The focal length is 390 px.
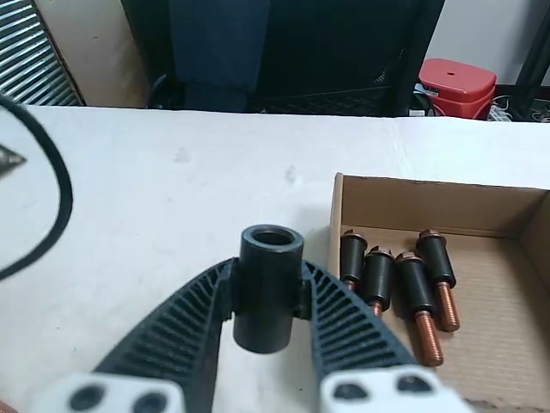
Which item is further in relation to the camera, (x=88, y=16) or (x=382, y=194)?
(x=88, y=16)

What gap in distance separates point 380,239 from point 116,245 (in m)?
0.199

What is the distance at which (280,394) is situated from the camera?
0.683 feet

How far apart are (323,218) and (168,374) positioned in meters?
0.239

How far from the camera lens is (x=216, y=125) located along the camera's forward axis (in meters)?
0.435

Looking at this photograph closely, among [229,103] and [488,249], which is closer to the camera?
[488,249]

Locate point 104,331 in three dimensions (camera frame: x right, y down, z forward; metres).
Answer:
(-0.109, 0.076, 0.238)

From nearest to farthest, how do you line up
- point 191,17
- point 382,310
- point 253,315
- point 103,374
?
1. point 103,374
2. point 253,315
3. point 382,310
4. point 191,17

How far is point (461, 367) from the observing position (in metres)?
0.217

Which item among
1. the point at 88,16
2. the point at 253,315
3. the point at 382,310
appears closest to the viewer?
the point at 253,315

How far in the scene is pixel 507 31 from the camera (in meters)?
1.871

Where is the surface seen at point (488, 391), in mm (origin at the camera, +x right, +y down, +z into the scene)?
(109, 98, 206)

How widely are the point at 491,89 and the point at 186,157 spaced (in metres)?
1.262

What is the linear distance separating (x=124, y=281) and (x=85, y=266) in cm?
3.5

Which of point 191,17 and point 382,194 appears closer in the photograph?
point 382,194

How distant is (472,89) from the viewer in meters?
1.220

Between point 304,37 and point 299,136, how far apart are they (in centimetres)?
22.8

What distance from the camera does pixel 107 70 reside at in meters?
1.316

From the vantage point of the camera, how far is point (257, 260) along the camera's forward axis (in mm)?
123

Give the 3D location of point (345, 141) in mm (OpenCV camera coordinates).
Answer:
(65, -68, 405)

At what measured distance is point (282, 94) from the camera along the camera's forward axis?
0.650m

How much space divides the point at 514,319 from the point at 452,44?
194.0 centimetres

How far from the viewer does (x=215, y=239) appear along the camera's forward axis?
29.6 cm
